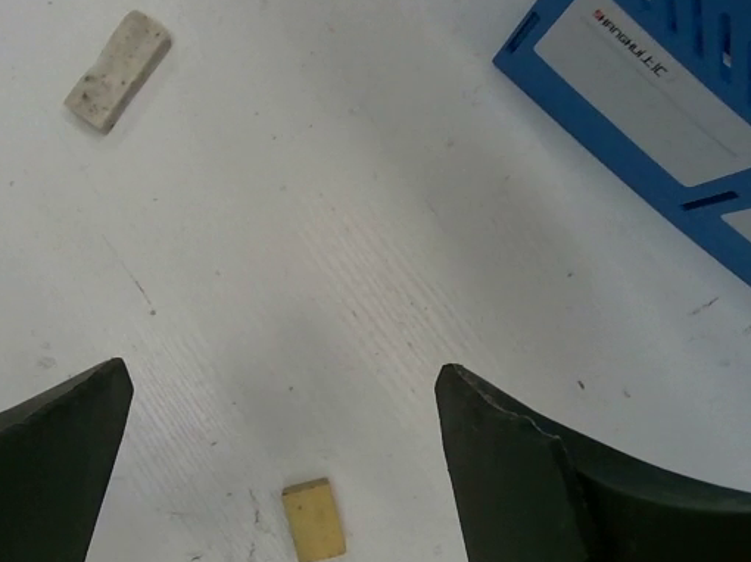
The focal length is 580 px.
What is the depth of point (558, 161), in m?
0.267
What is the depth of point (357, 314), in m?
0.267
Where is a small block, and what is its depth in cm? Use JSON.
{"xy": [311, 511], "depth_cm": 25.5}
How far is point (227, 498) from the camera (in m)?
0.267
